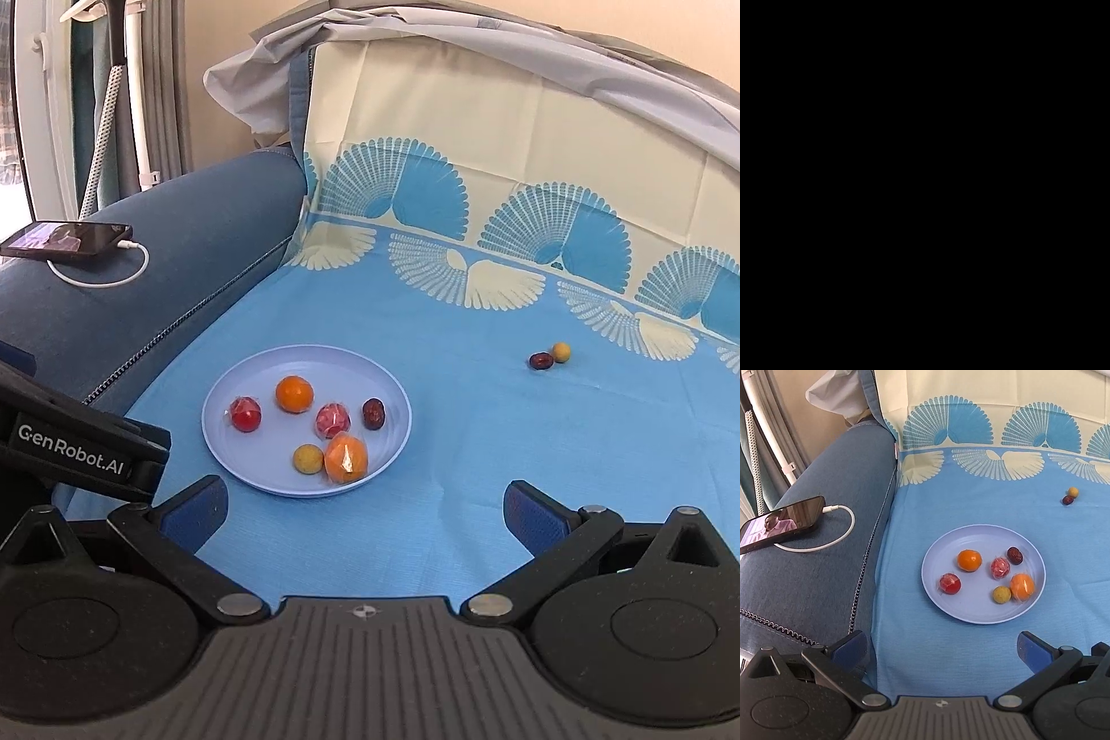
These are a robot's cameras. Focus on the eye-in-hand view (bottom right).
how far away is the wrapped orange at 1022,586 from the camera in this shot
A) 0.20m
B) 0.33m
B

How wide is the bare orange at 969,560, for grasping purposes?
A) 0.06m
B) 0.02m
C) 0.03m
D) 0.04m
D

Determine the distance from the phone at 777,524 to the dark red date at 1014,555.
A) 0.38m
B) 0.68m
A

